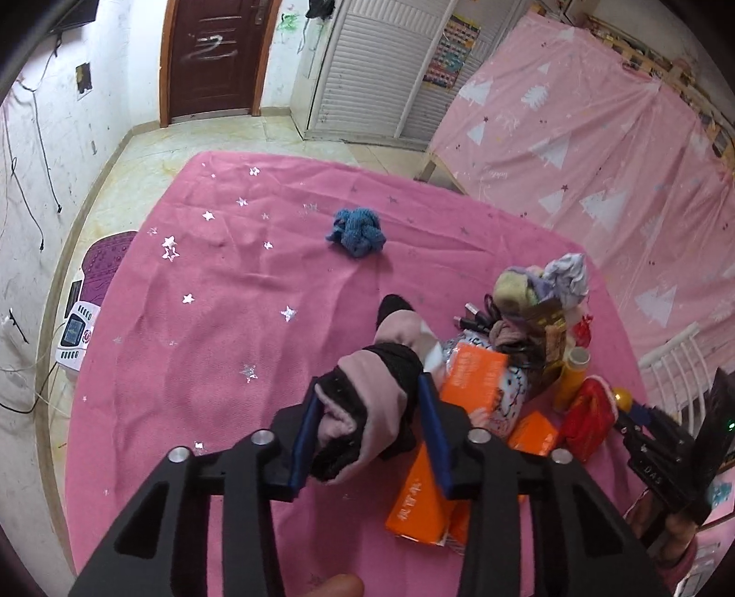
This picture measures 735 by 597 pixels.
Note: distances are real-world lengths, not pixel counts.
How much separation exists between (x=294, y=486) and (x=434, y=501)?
61 mm

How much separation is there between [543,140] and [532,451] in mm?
1505

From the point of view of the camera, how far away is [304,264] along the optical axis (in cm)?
18.8

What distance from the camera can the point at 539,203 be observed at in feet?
3.805

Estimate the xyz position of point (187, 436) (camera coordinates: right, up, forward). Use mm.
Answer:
(-88, -66, 106)

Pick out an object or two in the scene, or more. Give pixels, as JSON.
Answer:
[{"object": "purple massager mat", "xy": [102, 262]}, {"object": "pink tree-print sheet", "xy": [600, 151]}]

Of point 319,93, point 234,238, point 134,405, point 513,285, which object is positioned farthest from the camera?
point 319,93

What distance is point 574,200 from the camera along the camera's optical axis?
3.321ft

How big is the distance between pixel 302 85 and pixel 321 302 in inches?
90.01

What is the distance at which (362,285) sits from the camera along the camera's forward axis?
19.1 centimetres

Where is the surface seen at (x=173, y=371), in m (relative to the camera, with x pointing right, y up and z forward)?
(-0.103, -0.037, 0.121)

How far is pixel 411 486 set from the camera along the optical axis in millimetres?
94

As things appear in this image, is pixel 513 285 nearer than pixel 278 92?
Yes

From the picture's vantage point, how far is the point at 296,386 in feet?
0.457

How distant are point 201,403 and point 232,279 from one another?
0.079m

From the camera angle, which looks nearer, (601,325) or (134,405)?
(134,405)

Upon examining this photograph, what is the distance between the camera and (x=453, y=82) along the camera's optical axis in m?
1.775

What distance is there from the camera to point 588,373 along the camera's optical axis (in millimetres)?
213
